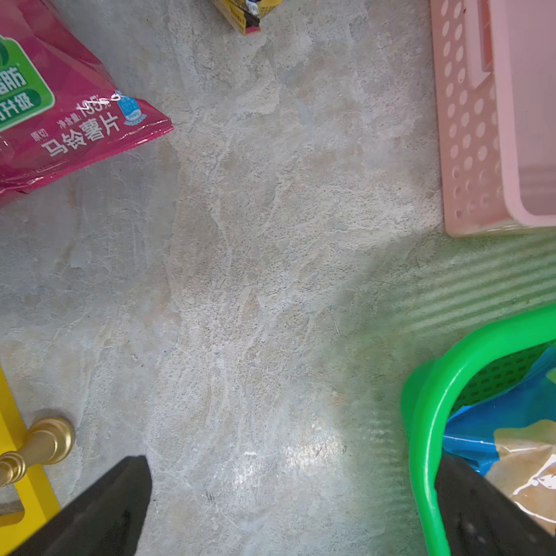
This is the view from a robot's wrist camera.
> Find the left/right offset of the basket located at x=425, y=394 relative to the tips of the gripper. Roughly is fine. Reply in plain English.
To line the gripper up with the basket located at x=425, y=394, it needs to move 7 cm to the right.
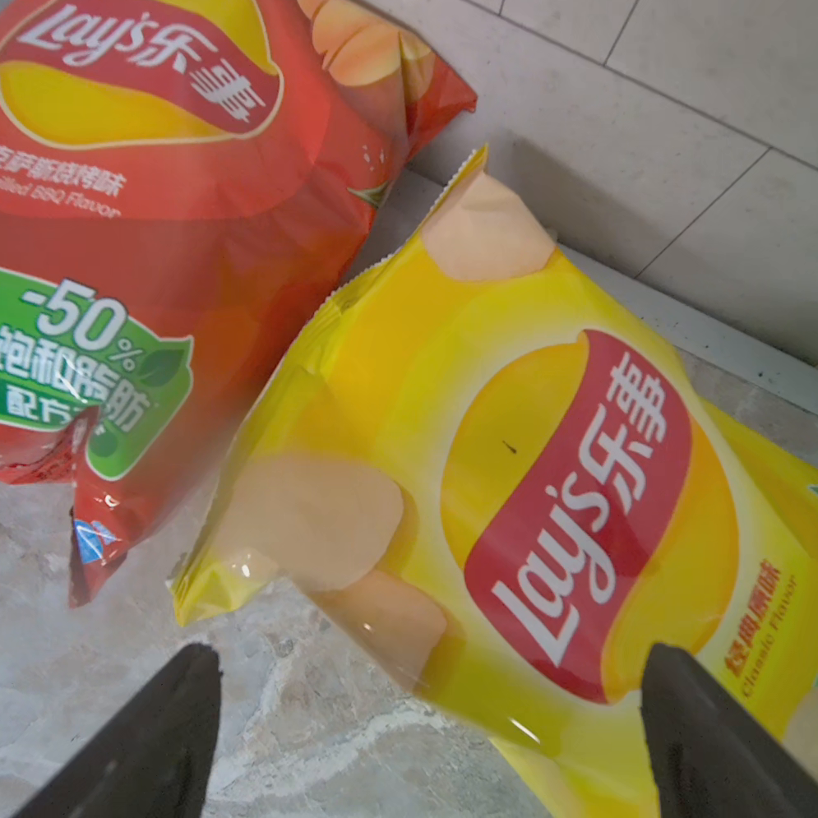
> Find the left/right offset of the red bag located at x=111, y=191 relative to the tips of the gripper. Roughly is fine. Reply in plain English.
To line the gripper up with the red bag located at x=111, y=191, it needs to move 8 cm to the left.
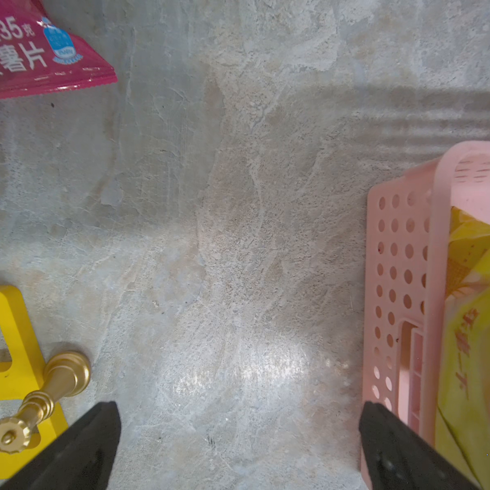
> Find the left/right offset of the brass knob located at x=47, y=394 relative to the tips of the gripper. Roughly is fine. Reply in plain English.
To line the gripper up with the brass knob located at x=47, y=394, it needs to move 12 cm to the left.
